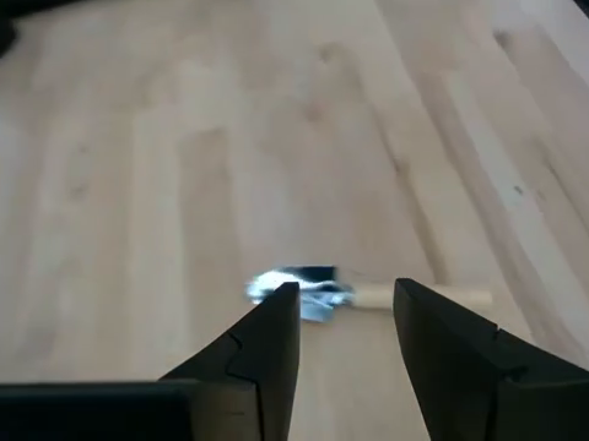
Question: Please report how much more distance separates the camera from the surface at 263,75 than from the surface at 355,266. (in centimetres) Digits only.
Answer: 11.3

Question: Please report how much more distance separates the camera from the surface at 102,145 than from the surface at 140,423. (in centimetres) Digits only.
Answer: 36.8

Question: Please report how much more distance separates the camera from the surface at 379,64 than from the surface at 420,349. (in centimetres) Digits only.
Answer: 31.0

